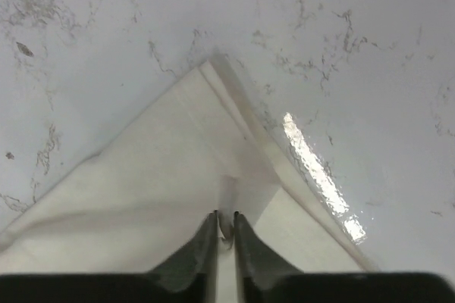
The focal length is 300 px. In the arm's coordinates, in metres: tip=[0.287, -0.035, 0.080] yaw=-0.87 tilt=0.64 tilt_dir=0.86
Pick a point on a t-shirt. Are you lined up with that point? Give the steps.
T-shirt: pixel (140, 194)
Going straight down, the gripper lands at: (237, 187)
Offset right in the picture ~ -0.072 m
Offset up in the picture ~ -0.006 m
Picture right, in the arm's axes = (cos(yaw), sin(yaw)) = (cos(-0.87), sin(-0.87)) = (0.645, -0.764)
Picture up, in the arm's axes = (-sin(yaw), cos(yaw)) = (0.764, 0.645)
Move = offset right * picture right + offset up * picture up = -0.072 * (0.645, -0.764) + (-0.006) * (0.764, 0.645) = (-0.051, 0.051) m
Goal = tip + move = (0.287, -0.035) + (-0.051, 0.051) = (0.236, 0.016) m
Distance to move = sqrt((-0.051)**2 + 0.051**2) = 0.072 m
Lined up (within 0.02 m)? 0.072 >= 0.02, so no
